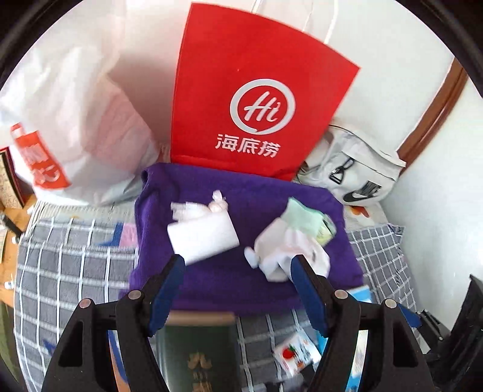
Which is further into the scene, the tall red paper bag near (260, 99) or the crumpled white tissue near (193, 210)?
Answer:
The crumpled white tissue.
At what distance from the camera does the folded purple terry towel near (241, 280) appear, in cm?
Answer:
23.4 centimetres.
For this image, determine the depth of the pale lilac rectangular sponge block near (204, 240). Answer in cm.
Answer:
21.6 centimetres.
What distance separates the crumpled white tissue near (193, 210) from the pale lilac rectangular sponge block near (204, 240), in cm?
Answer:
5.5 centimetres.
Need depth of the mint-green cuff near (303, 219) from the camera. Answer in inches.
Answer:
11.4 inches.
